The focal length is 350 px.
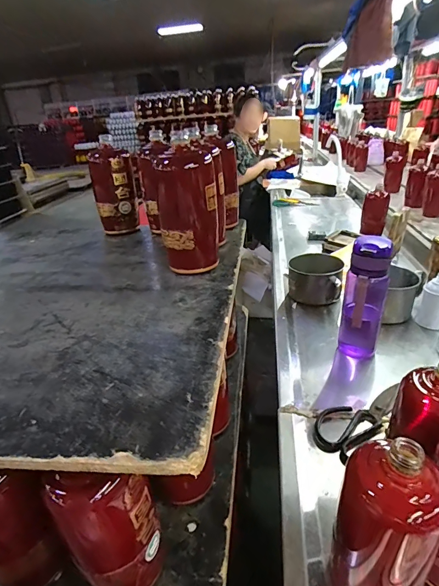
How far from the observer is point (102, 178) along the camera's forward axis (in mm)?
702

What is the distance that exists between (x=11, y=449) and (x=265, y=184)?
2.044 metres

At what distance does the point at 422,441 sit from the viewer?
1.270ft

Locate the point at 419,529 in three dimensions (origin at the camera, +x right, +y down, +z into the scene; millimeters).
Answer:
(157, 185, 279)

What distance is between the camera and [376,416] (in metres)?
0.553

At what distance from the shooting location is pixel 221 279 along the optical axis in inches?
19.53

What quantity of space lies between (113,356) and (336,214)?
1524 millimetres

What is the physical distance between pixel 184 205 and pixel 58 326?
8.96 inches

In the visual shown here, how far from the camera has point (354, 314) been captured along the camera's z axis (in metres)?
0.637

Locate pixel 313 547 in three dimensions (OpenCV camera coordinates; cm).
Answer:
(10.5, 28.4, 39.7)

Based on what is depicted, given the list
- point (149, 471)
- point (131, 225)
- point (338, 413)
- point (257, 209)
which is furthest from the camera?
point (257, 209)

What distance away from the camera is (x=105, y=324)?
1.360ft

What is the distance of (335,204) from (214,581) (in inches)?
65.18

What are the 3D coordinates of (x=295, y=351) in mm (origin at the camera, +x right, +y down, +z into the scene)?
(153, 117, 713)

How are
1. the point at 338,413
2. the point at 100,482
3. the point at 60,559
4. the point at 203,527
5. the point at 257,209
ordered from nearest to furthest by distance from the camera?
the point at 100,482, the point at 60,559, the point at 203,527, the point at 338,413, the point at 257,209

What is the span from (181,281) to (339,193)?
5.048 feet

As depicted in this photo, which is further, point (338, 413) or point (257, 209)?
point (257, 209)

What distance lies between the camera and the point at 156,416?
280 mm

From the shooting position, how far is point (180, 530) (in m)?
0.397

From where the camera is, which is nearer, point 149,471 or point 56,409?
point 149,471

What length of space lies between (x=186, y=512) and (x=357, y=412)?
0.300 metres

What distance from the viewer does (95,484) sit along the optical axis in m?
0.284

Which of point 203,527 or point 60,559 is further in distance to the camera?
point 203,527
